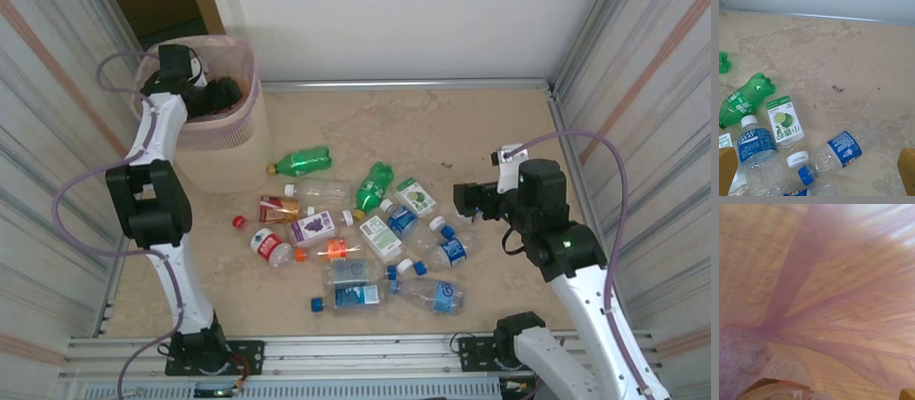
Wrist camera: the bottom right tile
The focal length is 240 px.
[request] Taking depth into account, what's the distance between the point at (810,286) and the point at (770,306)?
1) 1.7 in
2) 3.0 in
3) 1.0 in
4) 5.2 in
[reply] 1
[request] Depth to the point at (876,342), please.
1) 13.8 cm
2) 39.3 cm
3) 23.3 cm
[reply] 1
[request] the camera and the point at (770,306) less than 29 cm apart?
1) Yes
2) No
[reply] 1
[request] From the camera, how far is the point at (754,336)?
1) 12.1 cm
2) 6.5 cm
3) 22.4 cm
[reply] 3
